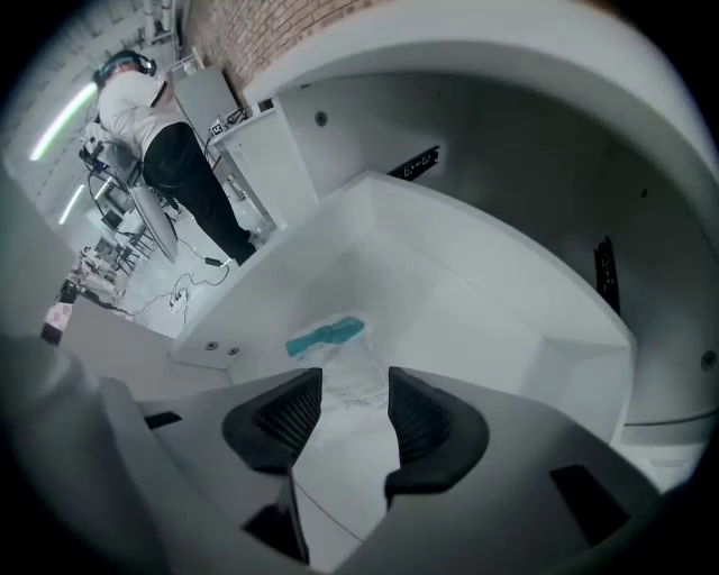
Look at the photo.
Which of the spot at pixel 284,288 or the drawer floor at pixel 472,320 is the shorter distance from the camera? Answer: The drawer floor at pixel 472,320
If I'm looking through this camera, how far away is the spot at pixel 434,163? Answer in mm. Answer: 289 mm
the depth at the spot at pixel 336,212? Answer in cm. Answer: 18.4 cm
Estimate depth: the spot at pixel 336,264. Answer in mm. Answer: 220 mm
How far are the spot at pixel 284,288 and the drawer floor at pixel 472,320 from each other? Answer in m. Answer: 0.210 m
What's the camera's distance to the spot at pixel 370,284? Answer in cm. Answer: 20.0 cm
